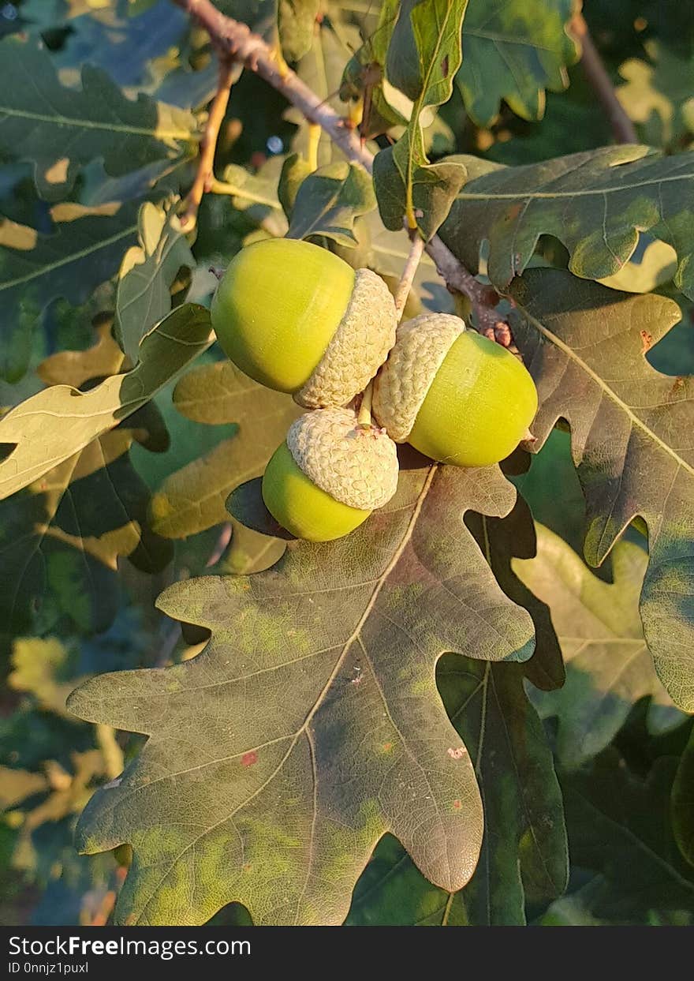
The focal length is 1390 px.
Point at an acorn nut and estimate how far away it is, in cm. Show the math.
Position in the image: (304, 321)
Edges: (222, 279), (382, 362)
Span in the image = sqrt((382 - 222)**2 + (362 - 279)**2) = 180 px
True span ~ 2.6 cm
Distance from the camera = focal length * true span / span in the image = 1390 * 2.6 / 180 = 20.1 cm
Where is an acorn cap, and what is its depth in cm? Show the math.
Position in the image: (354, 346)
Edges: (321, 407), (384, 282)
Span in the image = sqrt((384 - 321)**2 + (407 - 282)**2) = 140 px
True span ~ 2.1 cm
Distance from the camera = focal length * true span / span in the image = 1390 * 2.1 / 140 = 20.9 cm
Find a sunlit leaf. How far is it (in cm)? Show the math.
Position in the image: (325, 730)
Edges: (128, 922), (509, 487)
Span in the image = sqrt((509 - 128)**2 + (922 - 487)**2) = 578 px
True span ~ 8.8 cm
Distance from the camera = focal length * true span / span in the image = 1390 * 8.8 / 578 = 21.2 cm
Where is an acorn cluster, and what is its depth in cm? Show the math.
Position in the image: (338, 362)
Edges: (218, 289), (485, 465)
Span in the image = sqrt((485 - 218)**2 + (465 - 289)**2) = 320 px
True span ~ 4.8 cm
Distance from the camera = focal length * true span / span in the image = 1390 * 4.8 / 320 = 20.9 cm
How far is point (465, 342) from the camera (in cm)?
21.0
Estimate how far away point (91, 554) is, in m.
0.29
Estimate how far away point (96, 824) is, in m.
0.20
